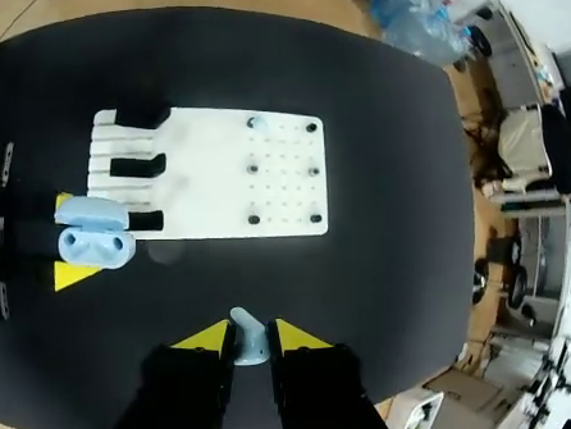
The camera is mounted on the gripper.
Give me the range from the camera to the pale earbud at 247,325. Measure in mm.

99 mm.

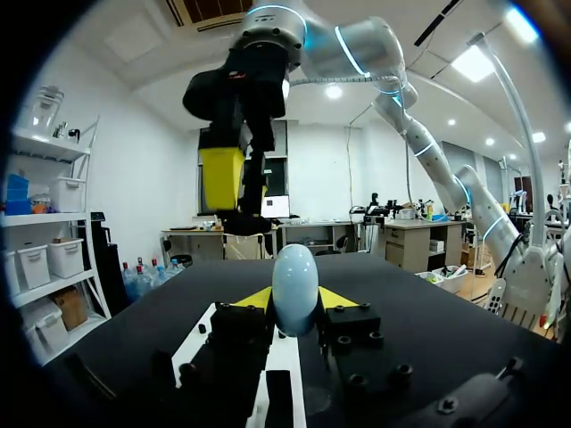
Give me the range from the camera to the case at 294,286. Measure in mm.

83 mm.

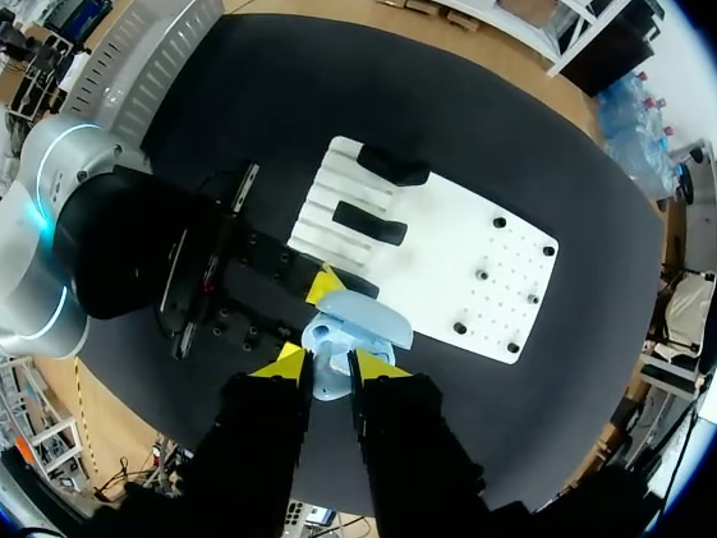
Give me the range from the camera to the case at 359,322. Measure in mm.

119 mm.

